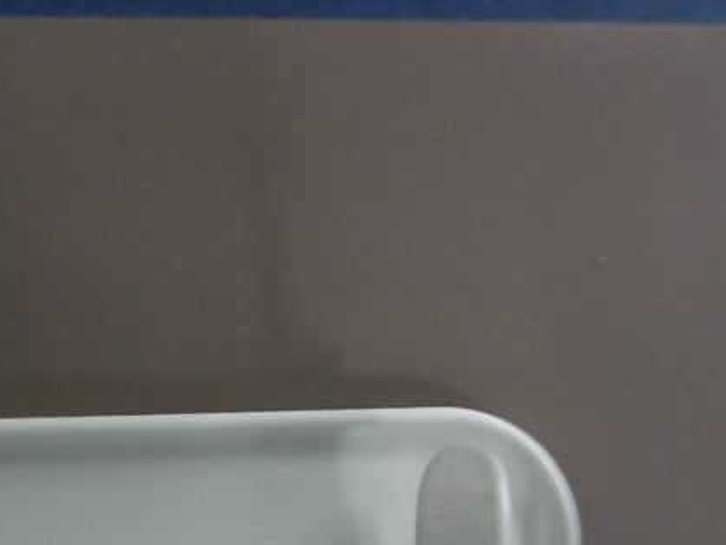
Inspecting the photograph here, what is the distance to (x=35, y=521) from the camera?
186mm

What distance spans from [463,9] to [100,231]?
0.347 feet

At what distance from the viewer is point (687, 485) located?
0.20 m

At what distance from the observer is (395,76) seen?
0.20 metres

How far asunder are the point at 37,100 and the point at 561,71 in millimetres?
130

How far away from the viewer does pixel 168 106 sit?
0.20 metres

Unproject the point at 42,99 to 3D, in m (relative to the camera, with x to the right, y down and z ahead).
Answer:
(-0.076, -0.041, 0.195)

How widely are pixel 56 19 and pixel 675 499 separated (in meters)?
0.20

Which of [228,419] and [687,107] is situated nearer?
[228,419]

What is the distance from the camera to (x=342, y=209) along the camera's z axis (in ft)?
0.66

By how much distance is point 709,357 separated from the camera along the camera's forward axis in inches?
8.14

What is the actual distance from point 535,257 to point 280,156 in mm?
69

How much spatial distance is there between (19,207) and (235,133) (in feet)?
0.17

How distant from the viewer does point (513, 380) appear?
20.1cm

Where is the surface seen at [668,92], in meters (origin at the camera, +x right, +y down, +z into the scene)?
(0.081, -0.048, 0.210)

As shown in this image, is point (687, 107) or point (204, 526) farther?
point (687, 107)

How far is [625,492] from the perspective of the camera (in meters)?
0.20

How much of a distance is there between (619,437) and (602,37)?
10.5 centimetres

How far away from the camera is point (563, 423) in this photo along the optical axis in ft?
0.66

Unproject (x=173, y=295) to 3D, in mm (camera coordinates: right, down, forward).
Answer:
(-45, 6, 195)
